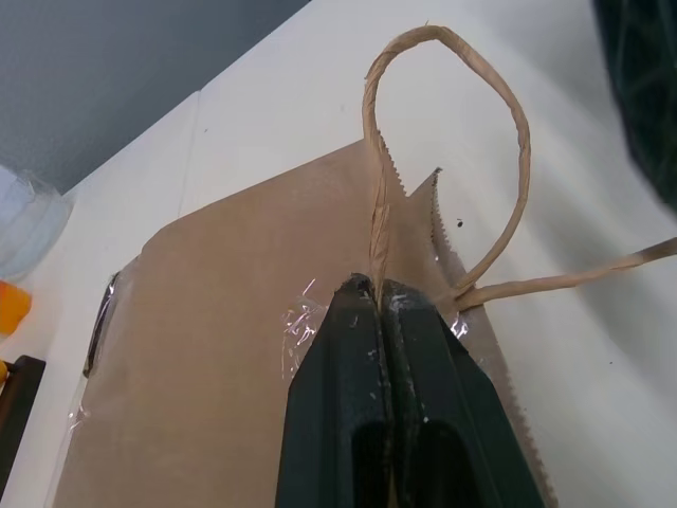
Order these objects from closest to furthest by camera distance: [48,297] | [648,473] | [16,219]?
[648,473] < [48,297] < [16,219]

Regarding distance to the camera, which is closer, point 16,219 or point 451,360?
point 451,360

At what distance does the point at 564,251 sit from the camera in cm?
17.4

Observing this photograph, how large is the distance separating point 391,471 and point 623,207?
6.40 inches

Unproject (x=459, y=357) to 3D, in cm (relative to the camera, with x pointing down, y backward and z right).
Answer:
(1.6, -6.8, 2.0)

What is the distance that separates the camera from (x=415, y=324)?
0.236 ft

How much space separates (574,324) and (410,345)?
11.9 centimetres

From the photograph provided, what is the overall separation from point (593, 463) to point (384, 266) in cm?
10.0

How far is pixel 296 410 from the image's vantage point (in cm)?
6.2

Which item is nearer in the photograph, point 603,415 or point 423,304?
point 423,304

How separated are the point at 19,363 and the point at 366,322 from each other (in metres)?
0.43

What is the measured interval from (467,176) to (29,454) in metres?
0.39

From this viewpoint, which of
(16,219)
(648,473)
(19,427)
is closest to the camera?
(648,473)

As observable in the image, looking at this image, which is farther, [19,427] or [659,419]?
[19,427]

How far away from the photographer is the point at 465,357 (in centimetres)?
6.8

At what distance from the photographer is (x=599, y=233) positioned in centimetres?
17.0

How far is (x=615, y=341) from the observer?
147 millimetres

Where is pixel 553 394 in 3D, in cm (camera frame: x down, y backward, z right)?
(4.9, -14.8, 7.7)

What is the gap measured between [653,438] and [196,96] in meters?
0.61

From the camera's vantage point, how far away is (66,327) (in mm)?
421

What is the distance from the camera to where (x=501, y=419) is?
6.0cm

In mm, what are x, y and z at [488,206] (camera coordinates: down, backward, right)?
(-24, -199, 71)

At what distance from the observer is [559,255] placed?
174 millimetres
